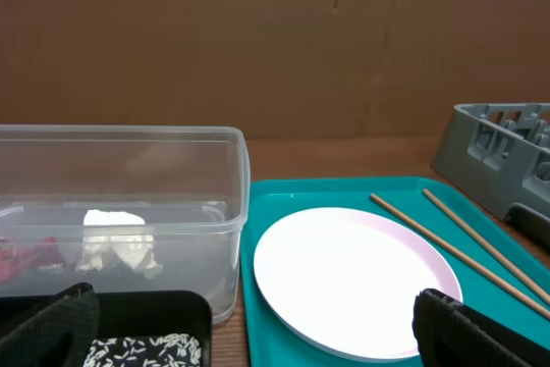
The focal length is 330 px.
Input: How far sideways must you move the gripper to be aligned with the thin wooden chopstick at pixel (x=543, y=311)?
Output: Right 10.1 inches.
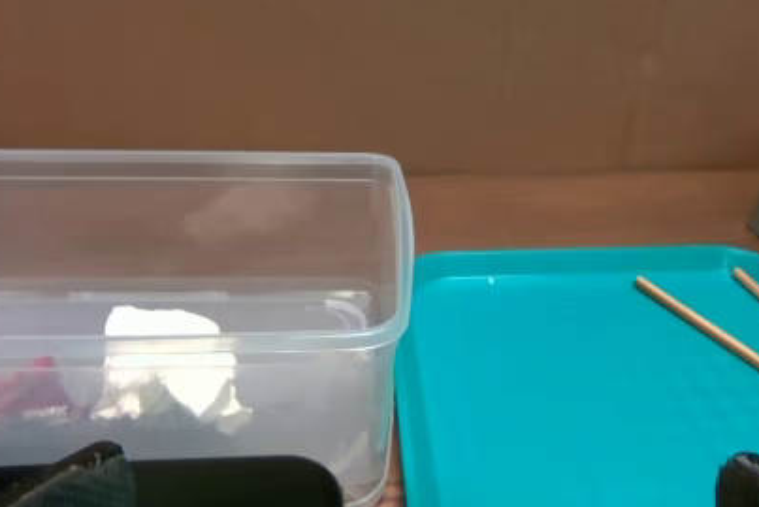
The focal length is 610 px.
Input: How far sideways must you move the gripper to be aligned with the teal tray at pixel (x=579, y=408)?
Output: Right 3.3 inches.
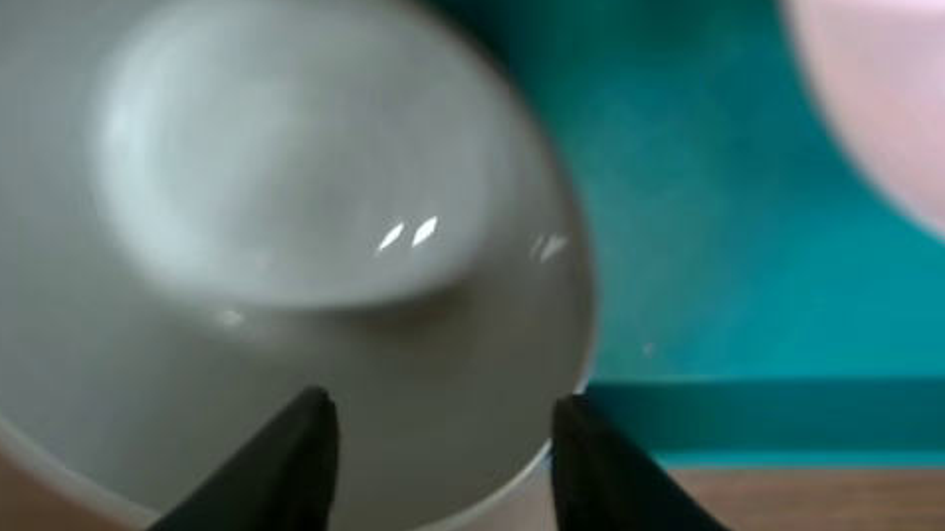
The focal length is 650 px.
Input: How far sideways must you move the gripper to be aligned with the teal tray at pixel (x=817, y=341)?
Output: Right 3.5 inches.
